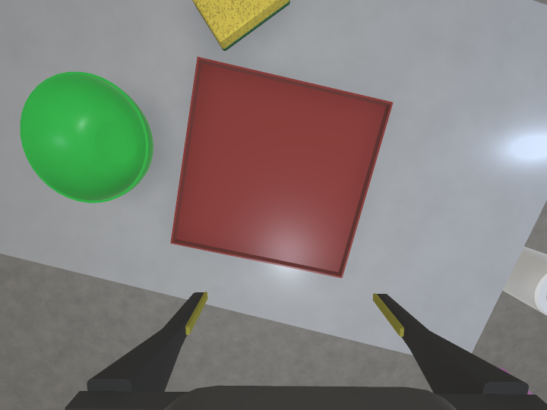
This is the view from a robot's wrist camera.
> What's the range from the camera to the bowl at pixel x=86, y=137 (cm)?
34.3 cm.
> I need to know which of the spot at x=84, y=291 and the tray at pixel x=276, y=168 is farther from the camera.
The spot at x=84, y=291.
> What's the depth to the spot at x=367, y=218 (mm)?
370 mm.
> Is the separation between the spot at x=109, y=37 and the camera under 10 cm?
No.
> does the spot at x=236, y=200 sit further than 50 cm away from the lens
No.
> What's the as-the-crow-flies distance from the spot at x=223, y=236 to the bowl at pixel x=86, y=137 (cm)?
23.9 cm.
